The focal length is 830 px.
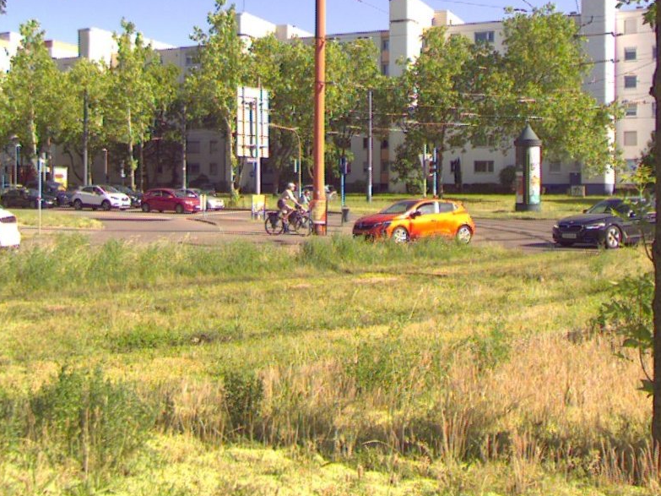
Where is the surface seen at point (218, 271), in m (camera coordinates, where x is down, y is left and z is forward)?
(0.33, 1.69, 12.35)

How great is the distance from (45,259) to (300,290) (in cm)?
350

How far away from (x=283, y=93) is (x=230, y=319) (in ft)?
217

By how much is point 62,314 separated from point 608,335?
197 inches

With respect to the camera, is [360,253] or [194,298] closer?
[194,298]

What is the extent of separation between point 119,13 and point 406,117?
2774 centimetres

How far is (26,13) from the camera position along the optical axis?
63.7 meters

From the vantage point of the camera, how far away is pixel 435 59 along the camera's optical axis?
6633 cm

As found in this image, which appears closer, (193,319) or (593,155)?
(193,319)

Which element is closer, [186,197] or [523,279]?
[523,279]

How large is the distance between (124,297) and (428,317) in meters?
3.21

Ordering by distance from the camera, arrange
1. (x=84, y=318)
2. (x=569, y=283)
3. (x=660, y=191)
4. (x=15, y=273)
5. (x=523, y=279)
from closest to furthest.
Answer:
(x=660, y=191), (x=84, y=318), (x=15, y=273), (x=569, y=283), (x=523, y=279)

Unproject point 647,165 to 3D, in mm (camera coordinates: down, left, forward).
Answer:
(-367, -1420, 3848)

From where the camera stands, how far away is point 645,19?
3.73 m

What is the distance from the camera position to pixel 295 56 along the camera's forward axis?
64.7 metres

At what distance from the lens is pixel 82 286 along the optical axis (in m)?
10.2

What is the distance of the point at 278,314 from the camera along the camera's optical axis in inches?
329

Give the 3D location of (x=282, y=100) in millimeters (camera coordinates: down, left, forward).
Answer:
(-12341, 4290, 71923)

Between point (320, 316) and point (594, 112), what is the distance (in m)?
65.4

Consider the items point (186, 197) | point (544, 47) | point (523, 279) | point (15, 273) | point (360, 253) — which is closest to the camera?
point (15, 273)

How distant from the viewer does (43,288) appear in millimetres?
10004

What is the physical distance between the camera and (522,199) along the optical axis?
53.0 metres

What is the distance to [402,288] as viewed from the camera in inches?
433
